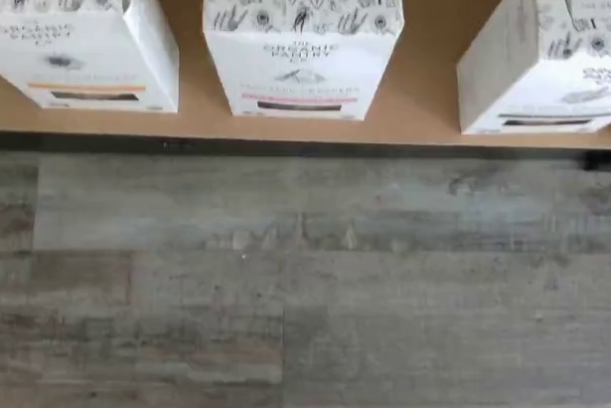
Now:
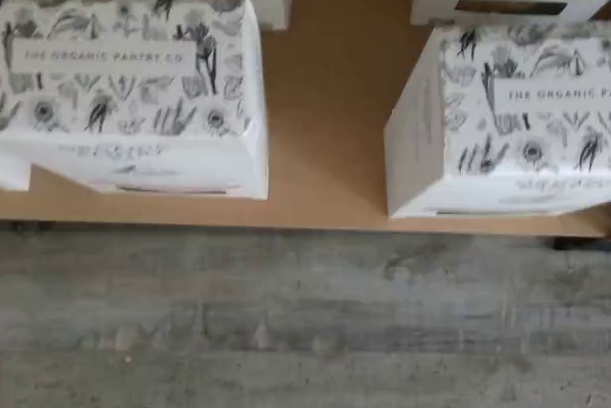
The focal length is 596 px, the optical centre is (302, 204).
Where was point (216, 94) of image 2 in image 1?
[380, 4]
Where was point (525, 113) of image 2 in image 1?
[592, 18]
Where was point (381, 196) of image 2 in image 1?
[453, 120]
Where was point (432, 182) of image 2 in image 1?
[527, 68]
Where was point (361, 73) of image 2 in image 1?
[437, 21]
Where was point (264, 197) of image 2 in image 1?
[362, 118]
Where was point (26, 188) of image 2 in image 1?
[176, 111]
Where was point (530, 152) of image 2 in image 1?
[596, 44]
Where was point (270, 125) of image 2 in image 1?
hidden
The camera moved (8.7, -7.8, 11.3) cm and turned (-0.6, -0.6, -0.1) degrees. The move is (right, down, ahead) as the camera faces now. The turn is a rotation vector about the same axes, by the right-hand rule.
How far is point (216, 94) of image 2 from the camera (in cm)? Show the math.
Same point in image 1: (380, 4)
Lens distortion: small
Without the rotation = (380, 4) rotated by (0.6, 0.6, 0.1) degrees = (387, -3)
Shift in x = 387 − 216 = 171 px
Pixels from centre = 387 − 302 = 85 px
Depth = (focal length × move right − pixels from centre × move ahead) ÷ shift = (596 × 8.7 − 85 × 11.3) ÷ 171 = (5185.2 − 960.5) ÷ 171 = 4224.7 ÷ 171 = 24.7 cm
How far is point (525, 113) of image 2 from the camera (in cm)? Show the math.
Same point in image 1: (592, 18)
Lens distortion: small
Without the rotation = (592, 18) rotated by (0.6, 0.6, 0.1) degrees = (601, 11)
Shift in y = 11 − 113 = -102 px
Pixels from centre = 11 − 204 = -193 px
Depth = (focal length × move down − pixels from centre × move ahead) ÷ shift = (596 × (-7.8) − (-193) × 11.3) ÷ (-102) = (-4648.8 − (-2180.9)) ÷ (-102) = -2467.9 ÷ (-102) = 24.2 cm
